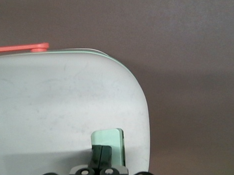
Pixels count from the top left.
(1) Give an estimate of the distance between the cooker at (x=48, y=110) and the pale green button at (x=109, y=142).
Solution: 5.2 centimeters
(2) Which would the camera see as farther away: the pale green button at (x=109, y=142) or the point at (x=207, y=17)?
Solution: The point at (x=207, y=17)
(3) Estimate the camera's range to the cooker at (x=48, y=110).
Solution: 14.1 centimeters
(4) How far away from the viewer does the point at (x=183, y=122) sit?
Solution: 35.9 centimeters
